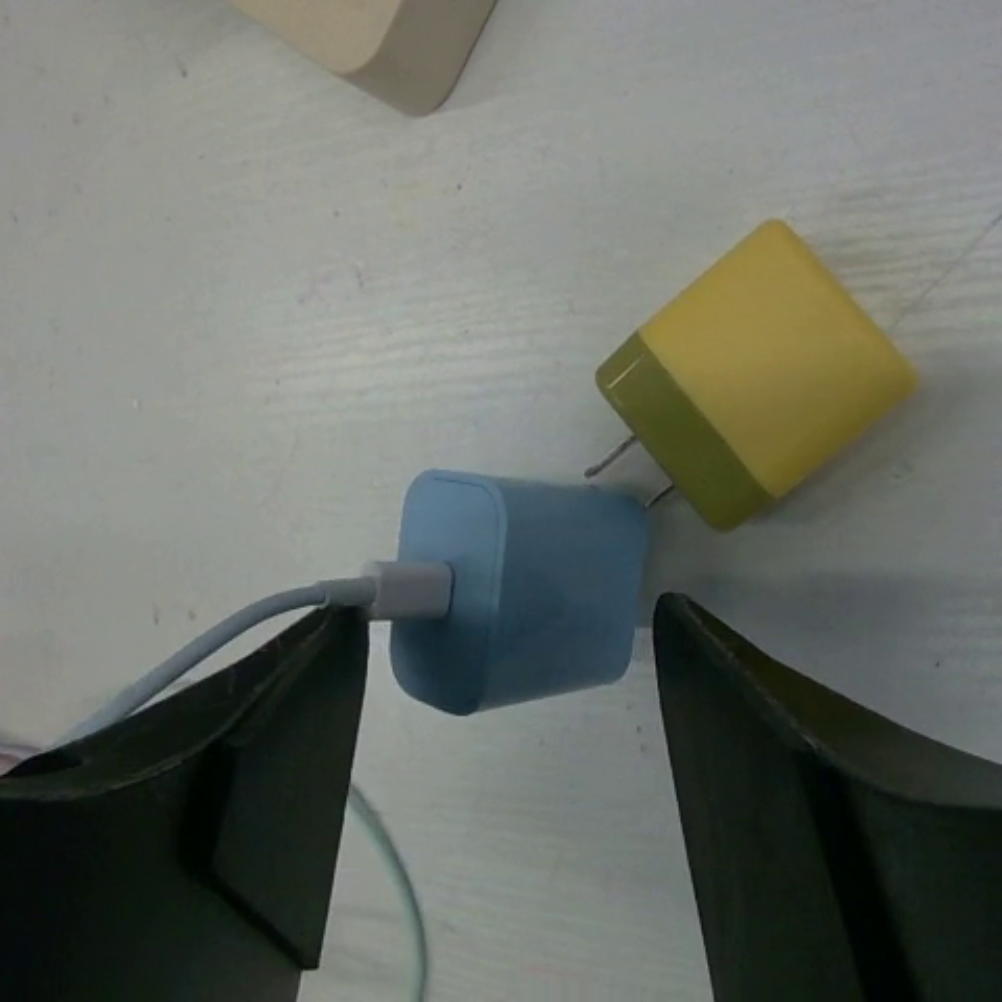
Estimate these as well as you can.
For the yellow charger seen at x=762, y=376, the stationary target, which direction must the blue charger seen at x=533, y=575 be moved horizontally in the image?
(A) left
(B) right
Answer:
(B)
Considering only the vertical axis of the image, is the yellow charger seen at x=762, y=376 down or up from the blue charger seen at x=533, y=575?
(A) down
(B) up
Answer:
(B)
I'm curious, is the yellow charger seen at x=762, y=376 wider than 60 mm?
(A) Yes
(B) No
Answer:
(B)
